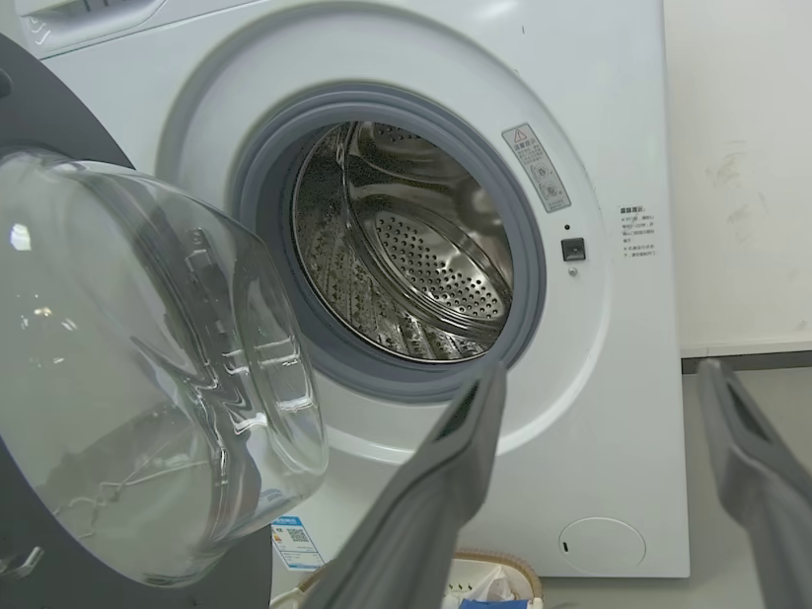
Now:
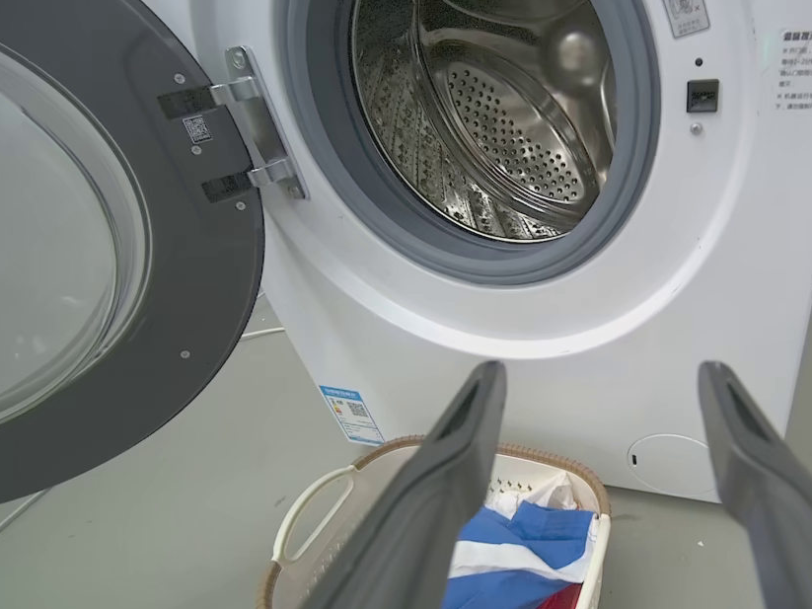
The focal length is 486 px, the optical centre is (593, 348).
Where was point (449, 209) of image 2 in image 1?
[381, 337]
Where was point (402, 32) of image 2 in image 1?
[334, 191]
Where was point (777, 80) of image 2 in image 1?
[622, 238]
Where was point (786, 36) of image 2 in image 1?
[622, 210]
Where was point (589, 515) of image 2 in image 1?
[525, 603]
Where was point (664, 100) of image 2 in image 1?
[546, 253]
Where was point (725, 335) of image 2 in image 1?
[622, 427]
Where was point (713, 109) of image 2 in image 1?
[583, 257]
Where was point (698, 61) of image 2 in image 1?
[566, 227]
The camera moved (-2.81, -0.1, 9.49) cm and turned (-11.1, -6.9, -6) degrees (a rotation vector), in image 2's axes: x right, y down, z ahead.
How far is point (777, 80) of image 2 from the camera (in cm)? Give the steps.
In image 1: (622, 238)
Lens distortion: small
With the camera's turn undone = (622, 238) rotated by (11.1, 6.9, 6) degrees = (703, 138)
Parallax in x = 703 - 777 = -74 px
Pixels from centre = 703 - 593 = 110 px
Depth = (focal length * move right - pixels from centre * move ahead) / parallax = (486 * (-2.81) - 110 * 9.49) / (-74) = (-1365.66 - 1043.9) / (-74) = -2409.56 / (-74) = 32.6 cm
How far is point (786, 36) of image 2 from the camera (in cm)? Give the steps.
In image 1: (622, 210)
Lens distortion: small
With the camera's turn undone = (622, 210) rotated by (11.1, 6.9, 6) degrees = (707, 105)
Parallax in x = 707 - 786 = -79 px
Pixels from centre = 707 - 593 = 114 px
Depth = (focal length * move right - pixels from centre * move ahead) / parallax = (486 * (-2.81) - 114 * 9.49) / (-79) = (-1365.66 - 1081.86) / (-79) = -2447.52 / (-79) = 31.0 cm
